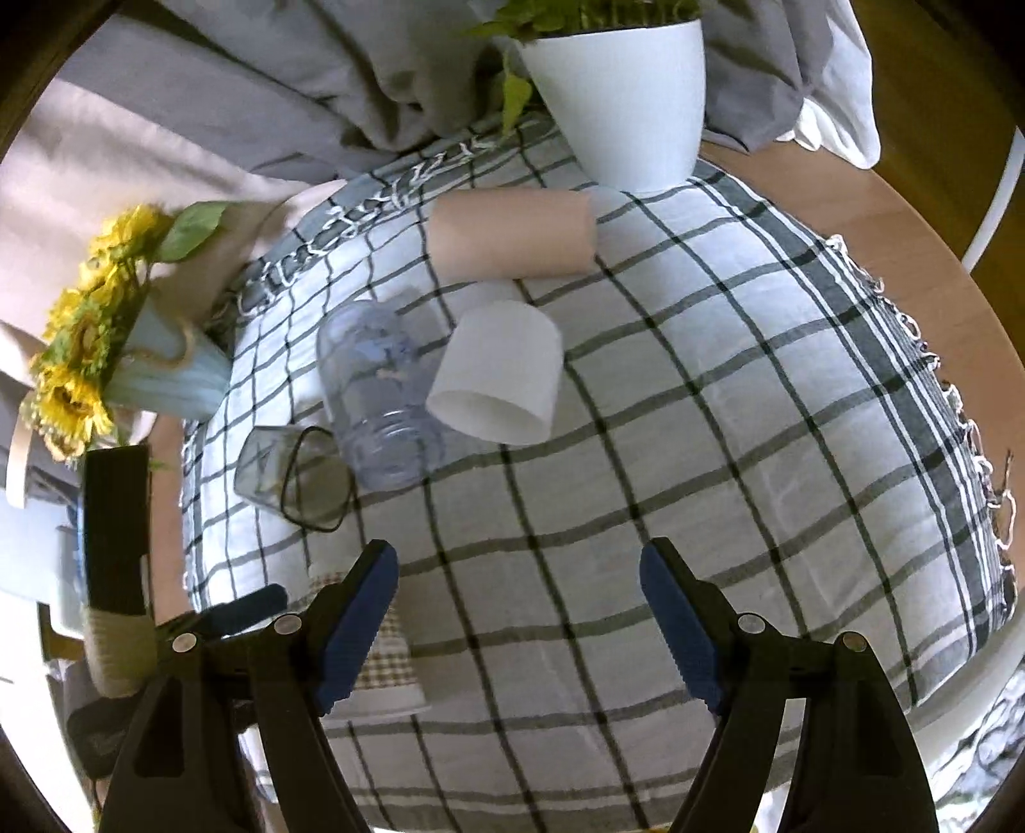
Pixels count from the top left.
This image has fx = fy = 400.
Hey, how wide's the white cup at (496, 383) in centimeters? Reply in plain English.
The breadth of the white cup at (496, 383) is about 6.2 centimeters.

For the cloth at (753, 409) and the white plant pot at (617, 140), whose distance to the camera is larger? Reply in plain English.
Between the cloth at (753, 409) and the white plant pot at (617, 140), the object deeper in the scene is the white plant pot.

